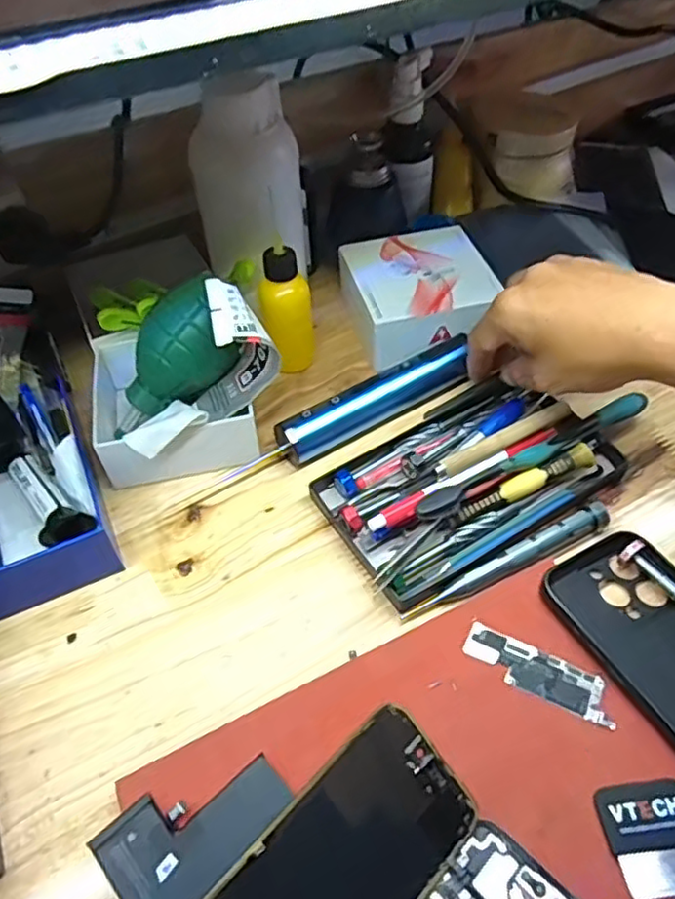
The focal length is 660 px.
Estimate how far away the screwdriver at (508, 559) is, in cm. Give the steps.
Edge pixels: (402, 620), (607, 510)
Actual size across the line of sight ≈ 12.9 cm
Size in the image = √((607 − 402)² + (620 − 510)²) = 233 px
Depth = focal length × actual size / size in the image = 660 × 12.9 / 233 = 36.5 cm
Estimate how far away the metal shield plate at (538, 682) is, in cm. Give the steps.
Edge pixels: (462, 651), (613, 720)
Actual size across the line of sight ≈ 8.2 cm
Size in the image = √((613 − 462)² + (720 − 651)²) = 166 px
Depth = focal length × actual size / size in the image = 660 × 8.2 / 166 = 32.6 cm
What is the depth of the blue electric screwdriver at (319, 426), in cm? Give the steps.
Edge pixels: (205, 490), (465, 353)
Actual size across the line of sight ≈ 19.3 cm
Size in the image = √((465 − 205)² + (490 − 353)²) = 294 px
Depth = focal length × actual size / size in the image = 660 × 19.3 / 294 = 43.3 cm
